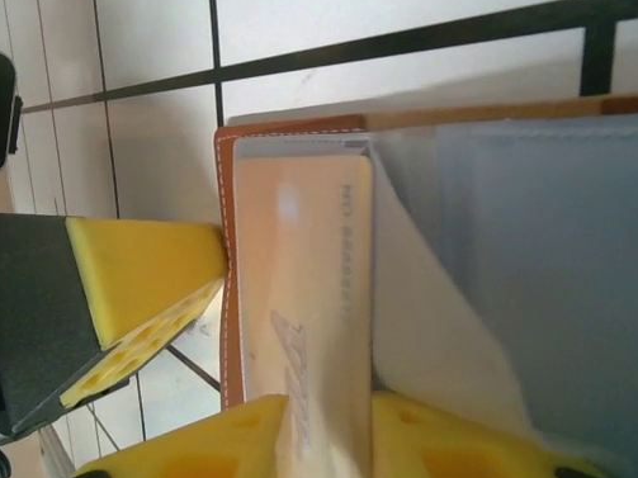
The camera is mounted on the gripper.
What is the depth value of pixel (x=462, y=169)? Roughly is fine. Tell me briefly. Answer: Somewhere near 3 in.
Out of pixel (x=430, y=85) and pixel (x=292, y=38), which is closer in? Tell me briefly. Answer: Pixel (x=430, y=85), I think.
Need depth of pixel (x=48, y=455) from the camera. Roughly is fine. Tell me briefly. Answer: 21 in or so.
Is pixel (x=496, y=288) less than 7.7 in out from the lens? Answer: yes
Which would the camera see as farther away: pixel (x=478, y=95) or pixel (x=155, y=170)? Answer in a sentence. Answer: The more distant is pixel (x=155, y=170).
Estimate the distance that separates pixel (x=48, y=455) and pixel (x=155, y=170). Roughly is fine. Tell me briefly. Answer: Around 20 in.
